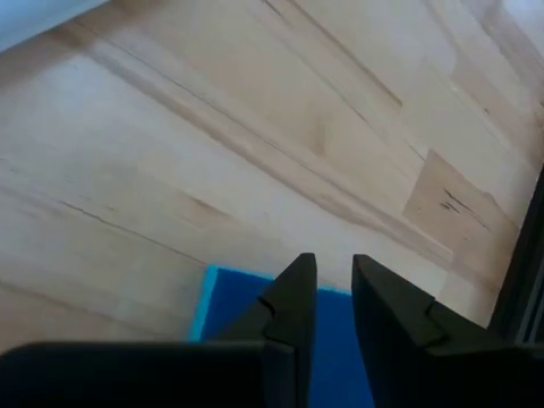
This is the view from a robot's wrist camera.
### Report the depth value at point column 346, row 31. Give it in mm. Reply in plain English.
Close to 174 millimeters.

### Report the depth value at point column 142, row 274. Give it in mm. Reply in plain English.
Close to 141 millimeters.

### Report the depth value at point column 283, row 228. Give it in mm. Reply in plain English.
Close to 165 millimeters.

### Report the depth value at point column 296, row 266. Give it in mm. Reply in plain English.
Close to 93 millimeters.

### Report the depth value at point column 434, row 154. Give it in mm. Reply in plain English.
Close to 204 millimeters.

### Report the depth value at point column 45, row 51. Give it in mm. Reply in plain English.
Close to 125 millimeters.

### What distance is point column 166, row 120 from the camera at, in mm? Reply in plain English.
Estimated at 142 millimeters.

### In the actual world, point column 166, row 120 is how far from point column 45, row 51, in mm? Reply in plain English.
Straight line: 42 millimeters.

